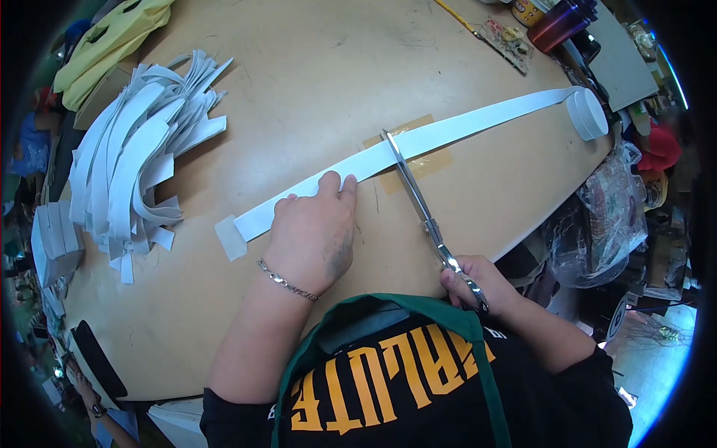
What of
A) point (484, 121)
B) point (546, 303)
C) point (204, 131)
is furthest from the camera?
point (546, 303)

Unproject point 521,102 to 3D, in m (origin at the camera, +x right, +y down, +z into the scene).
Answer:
(0.280, -0.215, 0.270)

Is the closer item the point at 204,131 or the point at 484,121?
the point at 204,131

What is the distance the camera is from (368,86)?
0.260 m

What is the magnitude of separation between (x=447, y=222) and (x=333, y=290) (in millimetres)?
168

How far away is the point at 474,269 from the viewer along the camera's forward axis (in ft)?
0.764

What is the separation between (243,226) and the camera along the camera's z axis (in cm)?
25.9

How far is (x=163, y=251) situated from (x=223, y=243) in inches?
4.73

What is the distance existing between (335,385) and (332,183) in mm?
192

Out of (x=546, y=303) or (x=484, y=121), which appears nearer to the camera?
(x=484, y=121)

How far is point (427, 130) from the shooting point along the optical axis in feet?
0.870

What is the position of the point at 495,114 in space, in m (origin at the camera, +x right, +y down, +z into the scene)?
(0.210, -0.173, 0.270)

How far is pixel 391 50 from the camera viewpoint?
0.255 meters

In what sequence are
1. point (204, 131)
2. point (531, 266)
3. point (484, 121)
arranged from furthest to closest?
point (531, 266), point (484, 121), point (204, 131)

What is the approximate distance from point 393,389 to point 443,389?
1.83 inches

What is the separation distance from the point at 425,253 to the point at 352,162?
0.464 ft

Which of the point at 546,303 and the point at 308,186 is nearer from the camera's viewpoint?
the point at 308,186

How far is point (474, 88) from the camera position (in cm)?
26.7

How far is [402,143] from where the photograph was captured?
26.3 cm

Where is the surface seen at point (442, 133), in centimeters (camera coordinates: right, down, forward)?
(11.2, -12.4, 26.6)

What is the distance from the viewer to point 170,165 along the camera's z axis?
192mm

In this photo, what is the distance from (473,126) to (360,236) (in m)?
0.220

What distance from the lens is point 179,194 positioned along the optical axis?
0.820 feet
